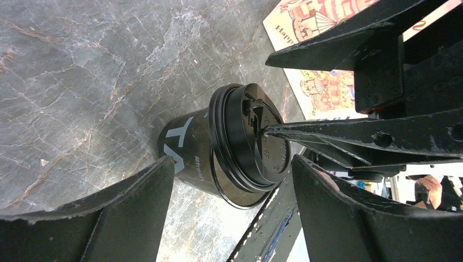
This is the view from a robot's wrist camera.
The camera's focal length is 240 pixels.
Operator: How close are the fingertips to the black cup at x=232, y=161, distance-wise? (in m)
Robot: Estimated at 0.004 meters.
